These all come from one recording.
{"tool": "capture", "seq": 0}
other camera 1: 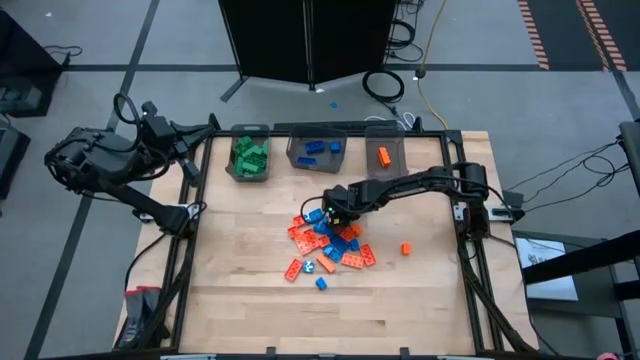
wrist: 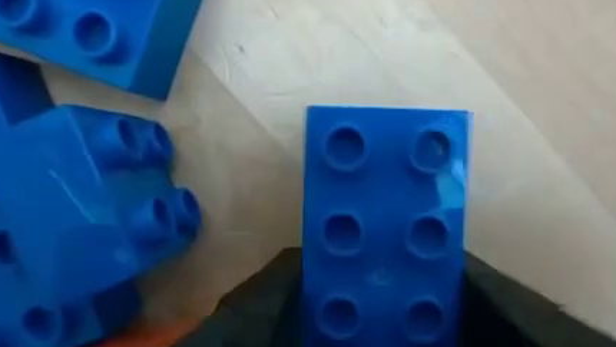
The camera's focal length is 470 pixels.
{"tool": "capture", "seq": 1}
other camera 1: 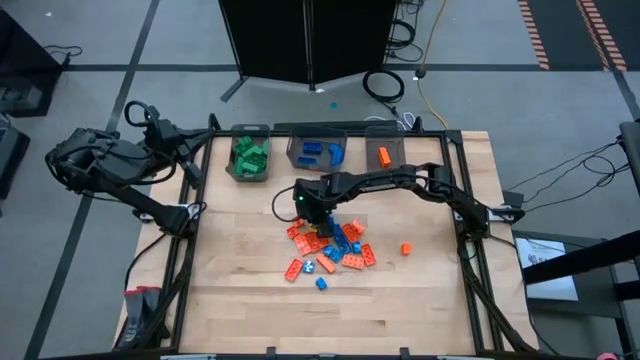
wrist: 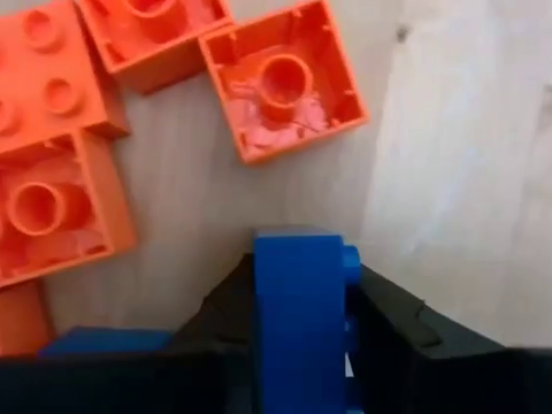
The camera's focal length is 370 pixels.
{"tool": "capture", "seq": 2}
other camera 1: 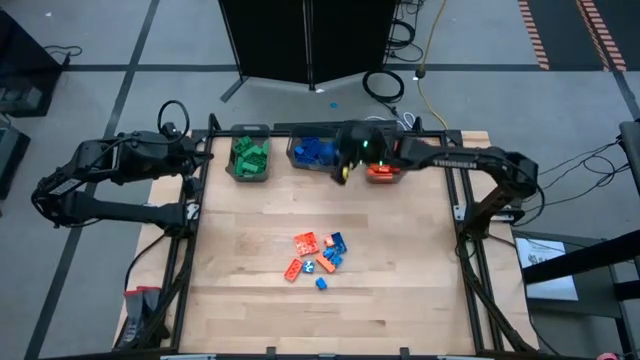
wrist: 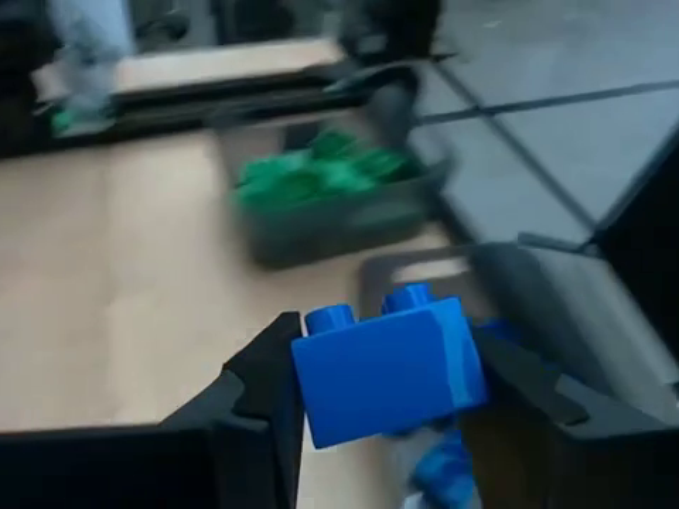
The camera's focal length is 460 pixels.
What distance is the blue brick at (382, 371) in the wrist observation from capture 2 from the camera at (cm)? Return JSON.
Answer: {"result_cm": 7.8}
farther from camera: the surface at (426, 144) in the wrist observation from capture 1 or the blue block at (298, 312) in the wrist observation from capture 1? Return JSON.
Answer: {"result": "surface at (426, 144) in the wrist observation from capture 1"}
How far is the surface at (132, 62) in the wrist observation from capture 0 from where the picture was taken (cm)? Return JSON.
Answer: {"result_cm": 9.1}
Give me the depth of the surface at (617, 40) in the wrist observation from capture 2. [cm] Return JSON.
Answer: {"result_cm": 282.1}
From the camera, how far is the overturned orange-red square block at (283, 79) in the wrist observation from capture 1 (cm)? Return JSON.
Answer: {"result_cm": 9.4}
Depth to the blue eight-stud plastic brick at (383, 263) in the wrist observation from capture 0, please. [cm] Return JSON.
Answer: {"result_cm": 8.3}
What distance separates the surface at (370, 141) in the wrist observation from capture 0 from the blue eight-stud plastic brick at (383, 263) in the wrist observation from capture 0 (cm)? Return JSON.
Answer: {"result_cm": 2.2}
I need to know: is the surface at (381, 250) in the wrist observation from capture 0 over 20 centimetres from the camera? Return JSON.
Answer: {"result": false}
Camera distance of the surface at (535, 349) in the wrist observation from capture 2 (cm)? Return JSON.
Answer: {"result_cm": 32.1}
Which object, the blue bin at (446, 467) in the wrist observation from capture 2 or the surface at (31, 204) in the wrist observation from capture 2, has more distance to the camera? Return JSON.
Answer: {"result": "surface at (31, 204) in the wrist observation from capture 2"}
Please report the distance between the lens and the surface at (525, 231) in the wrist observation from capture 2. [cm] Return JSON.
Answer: {"result_cm": 166.5}
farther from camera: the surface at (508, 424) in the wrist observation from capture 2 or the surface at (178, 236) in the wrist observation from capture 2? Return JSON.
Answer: {"result": "surface at (178, 236) in the wrist observation from capture 2"}
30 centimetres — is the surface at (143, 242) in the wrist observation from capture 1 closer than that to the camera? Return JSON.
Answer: {"result": true}
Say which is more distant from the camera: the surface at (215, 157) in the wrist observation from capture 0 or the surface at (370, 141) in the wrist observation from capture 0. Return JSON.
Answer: {"result": "surface at (215, 157) in the wrist observation from capture 0"}
